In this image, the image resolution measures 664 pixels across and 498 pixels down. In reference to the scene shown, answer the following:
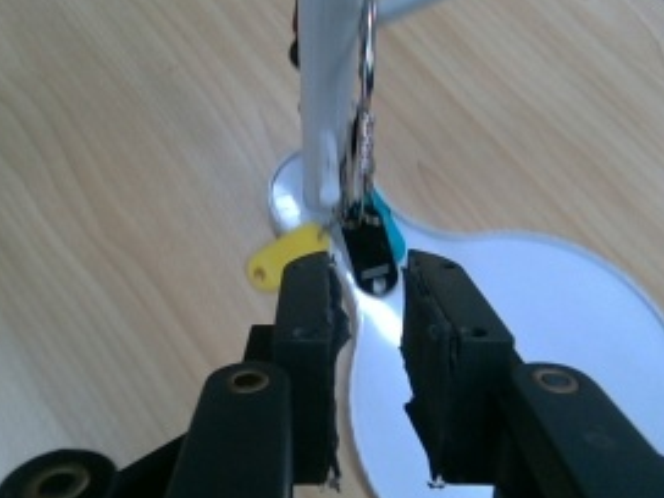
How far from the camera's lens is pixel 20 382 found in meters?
0.26

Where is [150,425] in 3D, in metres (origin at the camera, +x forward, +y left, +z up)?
(0.257, 0.090, -0.087)

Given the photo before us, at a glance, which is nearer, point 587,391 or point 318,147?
point 587,391

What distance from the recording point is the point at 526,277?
0.28m

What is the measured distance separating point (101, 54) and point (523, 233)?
0.28 metres

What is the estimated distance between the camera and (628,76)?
0.34 metres

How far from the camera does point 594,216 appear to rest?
0.30 metres

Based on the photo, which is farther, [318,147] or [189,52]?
[189,52]

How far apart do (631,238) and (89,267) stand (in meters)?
0.30

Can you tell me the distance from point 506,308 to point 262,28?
0.749 feet

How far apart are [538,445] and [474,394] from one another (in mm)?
15

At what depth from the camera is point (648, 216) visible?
302mm

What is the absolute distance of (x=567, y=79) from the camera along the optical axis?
33.4cm

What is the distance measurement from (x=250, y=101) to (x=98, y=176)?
99mm

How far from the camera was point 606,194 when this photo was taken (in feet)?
1.01

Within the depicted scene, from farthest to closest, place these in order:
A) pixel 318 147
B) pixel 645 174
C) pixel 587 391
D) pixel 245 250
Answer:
pixel 645 174
pixel 245 250
pixel 318 147
pixel 587 391

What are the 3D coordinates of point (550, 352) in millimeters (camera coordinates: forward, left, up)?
(264, -109, -52)

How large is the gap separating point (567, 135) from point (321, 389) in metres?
0.29

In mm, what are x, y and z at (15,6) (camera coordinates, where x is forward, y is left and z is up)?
(345, 206, 158)

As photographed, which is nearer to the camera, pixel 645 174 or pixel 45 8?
pixel 645 174

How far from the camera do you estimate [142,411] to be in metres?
0.26

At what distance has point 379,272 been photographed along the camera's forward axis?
26.7 centimetres

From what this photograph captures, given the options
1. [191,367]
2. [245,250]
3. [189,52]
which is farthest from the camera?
[189,52]
